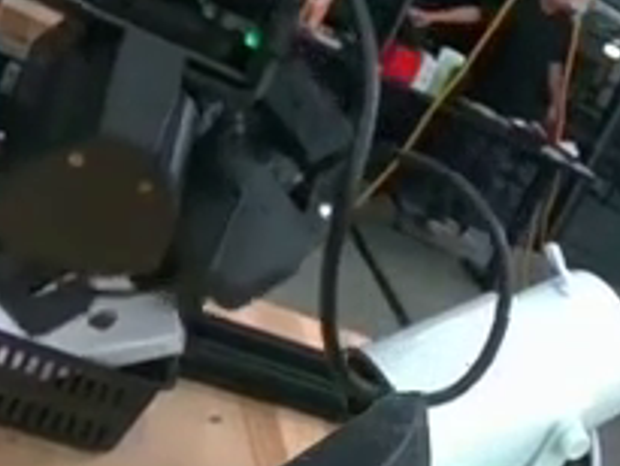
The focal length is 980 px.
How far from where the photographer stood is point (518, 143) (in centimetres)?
427.7

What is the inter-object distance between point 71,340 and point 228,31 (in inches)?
7.76

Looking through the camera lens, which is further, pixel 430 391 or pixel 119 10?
pixel 430 391

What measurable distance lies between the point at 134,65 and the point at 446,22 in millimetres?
3986

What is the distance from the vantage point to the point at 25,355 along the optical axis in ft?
1.660

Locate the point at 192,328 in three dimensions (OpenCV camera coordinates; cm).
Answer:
(-7.4, 6.4, 68.8)

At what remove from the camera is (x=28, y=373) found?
0.508m

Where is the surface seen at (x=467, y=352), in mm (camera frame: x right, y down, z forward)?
(83, 63, 517)

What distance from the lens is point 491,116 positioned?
13.715 ft

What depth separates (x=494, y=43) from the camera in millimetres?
4202

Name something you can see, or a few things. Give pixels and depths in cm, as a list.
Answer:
- white cylindrical roll (506, 388): 51.0 cm

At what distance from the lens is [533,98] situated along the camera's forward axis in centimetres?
426.6

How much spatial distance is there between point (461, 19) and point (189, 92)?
3986 mm

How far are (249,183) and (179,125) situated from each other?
0.220 feet

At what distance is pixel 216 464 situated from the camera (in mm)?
572

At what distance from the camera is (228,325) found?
2.349 ft
